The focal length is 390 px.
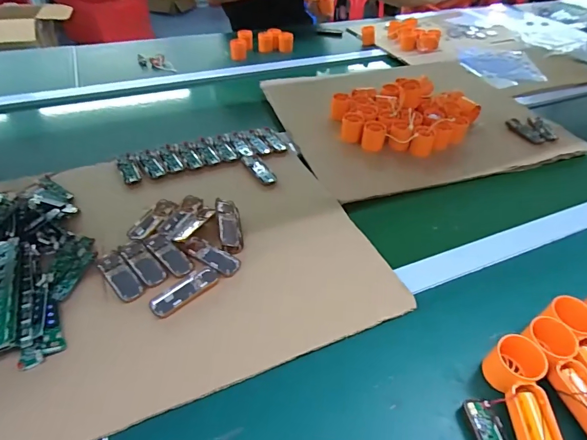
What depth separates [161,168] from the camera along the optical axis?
62.4 cm

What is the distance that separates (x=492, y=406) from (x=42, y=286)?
19.16 inches

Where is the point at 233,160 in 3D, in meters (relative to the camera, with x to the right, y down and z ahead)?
(-0.102, -0.101, 0.649)

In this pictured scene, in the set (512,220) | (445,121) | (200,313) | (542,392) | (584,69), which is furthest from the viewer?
(584,69)

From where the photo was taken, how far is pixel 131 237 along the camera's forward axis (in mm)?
511

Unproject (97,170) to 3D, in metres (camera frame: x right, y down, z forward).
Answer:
(-0.318, -0.080, 0.623)

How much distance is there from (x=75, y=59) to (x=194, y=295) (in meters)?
0.81

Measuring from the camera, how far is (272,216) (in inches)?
21.86

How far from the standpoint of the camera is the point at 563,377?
0.37 metres

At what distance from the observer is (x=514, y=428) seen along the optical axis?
1.142 ft

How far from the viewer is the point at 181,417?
352 millimetres

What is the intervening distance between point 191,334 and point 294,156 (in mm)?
366

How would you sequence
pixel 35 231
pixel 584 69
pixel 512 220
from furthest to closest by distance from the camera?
pixel 584 69 > pixel 512 220 > pixel 35 231

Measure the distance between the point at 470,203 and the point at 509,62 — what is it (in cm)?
63.6

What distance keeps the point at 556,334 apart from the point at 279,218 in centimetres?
35.0

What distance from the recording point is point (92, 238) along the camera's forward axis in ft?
1.66

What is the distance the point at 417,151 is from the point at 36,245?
0.60 m

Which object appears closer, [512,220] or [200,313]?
[200,313]

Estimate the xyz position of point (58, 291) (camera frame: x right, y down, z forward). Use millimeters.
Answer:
(-266, 81, 437)

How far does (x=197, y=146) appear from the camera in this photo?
2.198 ft

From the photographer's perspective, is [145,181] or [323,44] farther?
[323,44]

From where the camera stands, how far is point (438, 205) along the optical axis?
61.1 cm

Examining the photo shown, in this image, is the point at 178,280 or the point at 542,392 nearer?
the point at 542,392
